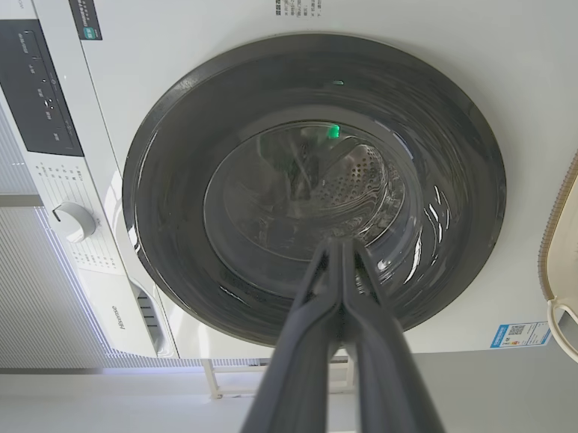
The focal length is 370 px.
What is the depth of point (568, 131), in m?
0.433
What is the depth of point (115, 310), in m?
0.554
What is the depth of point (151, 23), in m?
0.348
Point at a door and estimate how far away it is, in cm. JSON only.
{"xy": [315, 77], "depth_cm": 35.3}
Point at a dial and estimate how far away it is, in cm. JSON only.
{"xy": [70, 220], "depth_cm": 44.8}
